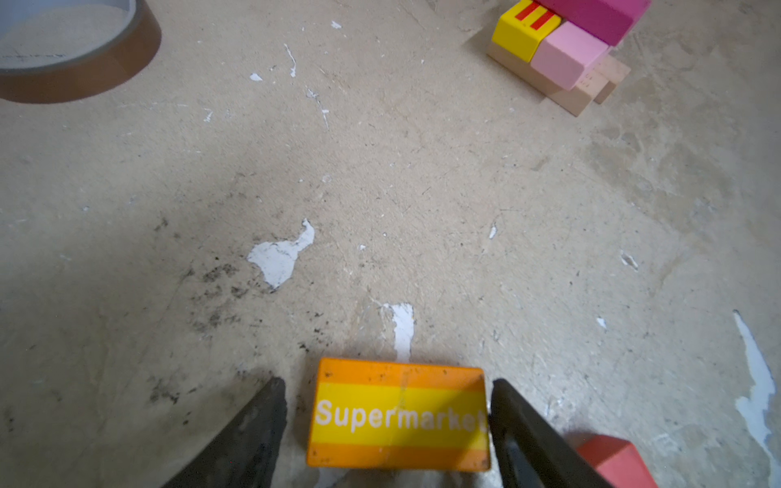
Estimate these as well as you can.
Which way would a fan aimed from the pink block seen at (570, 51) at the orange-and-yellow block seen at (397, 415) push the air, right or left as seen by the camera?
(A) left
(B) right
(A)
After trading the spots of the orange-and-yellow block seen at (397, 415) and the magenta block seen at (608, 19), which way would the magenta block seen at (608, 19) have moved in the picture, left or right?
(A) left
(B) right
(A)
In a re-render with exponential distance fog, which would show weaker contrast, the orange-and-yellow block seen at (397, 415) or the pink block seen at (570, 51)?
(A) the pink block
(B) the orange-and-yellow block
(A)
Scanning this photo from top to bottom, which do you reach first, the magenta block seen at (608, 19) or the orange-and-yellow block seen at (397, 415)?
(A) the orange-and-yellow block
(B) the magenta block
(B)
If the image were rotated 180 degrees, which side would the magenta block seen at (608, 19) be on, right or left?
(A) right
(B) left
(B)
Switching sharp focus from the orange-yellow block seen at (527, 22) to the orange-and-yellow block seen at (397, 415), should the focus distance move farther or nearer?
(A) nearer
(B) farther
(A)
